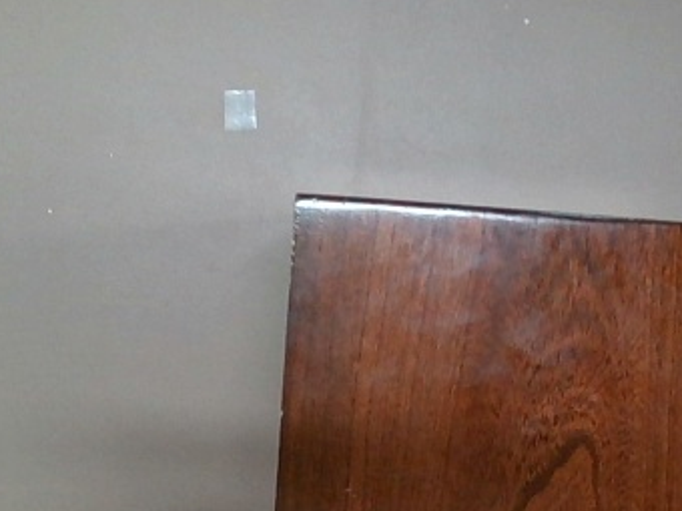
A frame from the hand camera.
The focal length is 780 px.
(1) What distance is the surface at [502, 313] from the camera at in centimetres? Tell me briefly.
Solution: About 39.8 cm.
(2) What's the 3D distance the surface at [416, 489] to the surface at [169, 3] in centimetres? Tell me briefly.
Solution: That's roughly 41.3 cm.
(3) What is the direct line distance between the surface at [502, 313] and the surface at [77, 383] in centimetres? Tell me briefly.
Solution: Around 36.3 cm, point to point.
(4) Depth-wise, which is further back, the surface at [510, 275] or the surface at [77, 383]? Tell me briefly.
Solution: That would be the surface at [77, 383].
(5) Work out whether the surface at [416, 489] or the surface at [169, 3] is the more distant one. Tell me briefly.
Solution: The surface at [169, 3] is the more distant one.
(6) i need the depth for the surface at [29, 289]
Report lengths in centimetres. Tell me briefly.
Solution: Maybe 60.4 cm.
